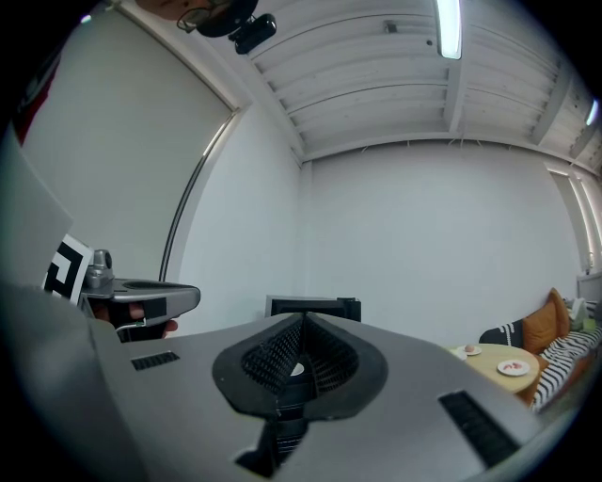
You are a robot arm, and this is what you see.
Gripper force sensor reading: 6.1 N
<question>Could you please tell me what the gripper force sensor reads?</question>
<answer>6.1 N</answer>
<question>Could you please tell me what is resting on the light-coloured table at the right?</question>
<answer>White plates</answer>
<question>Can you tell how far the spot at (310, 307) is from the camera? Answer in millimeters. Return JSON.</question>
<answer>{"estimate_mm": 644}</answer>
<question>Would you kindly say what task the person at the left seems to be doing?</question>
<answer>Handling a hand-held gripper</answer>
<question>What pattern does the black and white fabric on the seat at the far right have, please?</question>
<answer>Stripes</answer>
